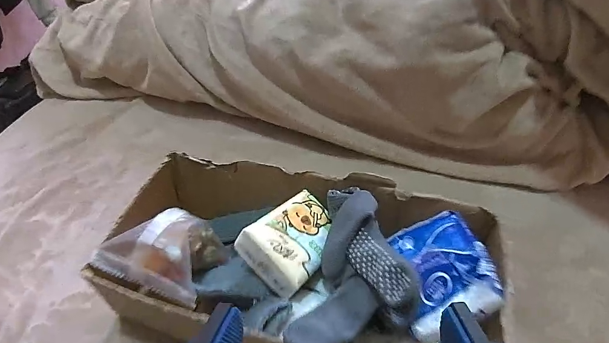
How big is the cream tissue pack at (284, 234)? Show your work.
Real size ≈ 4.7 cm
Endpoints: (266, 213), (318, 271)
Apparent size = sqrt((318 - 266)^2 + (271 - 213)^2) = 78 px
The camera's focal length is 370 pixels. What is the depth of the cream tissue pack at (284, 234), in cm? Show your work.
Depth = focal length * real size / apparent size = 370 * 4.7 / 78 = 22.3 cm
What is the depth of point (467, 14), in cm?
30.5
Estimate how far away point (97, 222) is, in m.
0.315
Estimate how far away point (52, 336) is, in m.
0.221
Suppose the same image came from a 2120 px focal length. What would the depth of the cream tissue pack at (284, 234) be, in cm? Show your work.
Depth = focal length * real size / apparent size = 2120 * 4.7 / 78 = 127.7 cm
